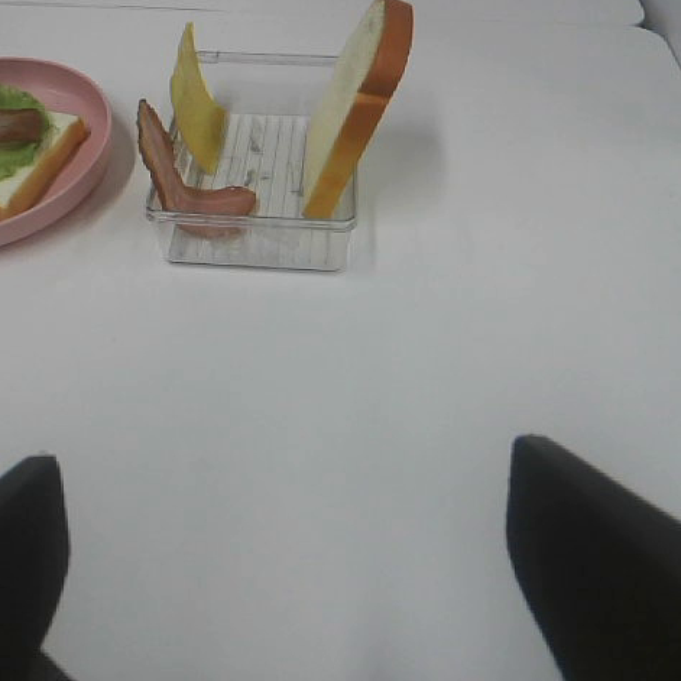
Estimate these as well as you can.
Prompt: Say whether the arm needs to shift left or right to align with the bread slice at pixel (373, 55). Reply in plain English.
Response: The side of the gripper that the bread slice at pixel (373, 55) is on is the right.

Prompt: Please tell me how far I should go up or down in the gripper's own frame to center on the bread slice at pixel (373, 55). Answer in meters. A rough figure will do. Reply in plain English.
Response: In the tool frame, the up-or-down offset from the tool line to the bread slice at pixel (373, 55) is 0.06 m up.

